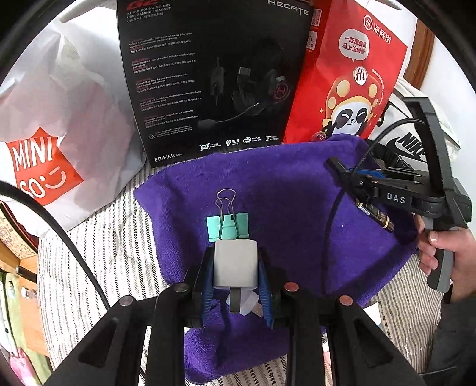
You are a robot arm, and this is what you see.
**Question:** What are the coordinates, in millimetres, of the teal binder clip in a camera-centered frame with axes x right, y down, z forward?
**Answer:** (-11, 21, 180)

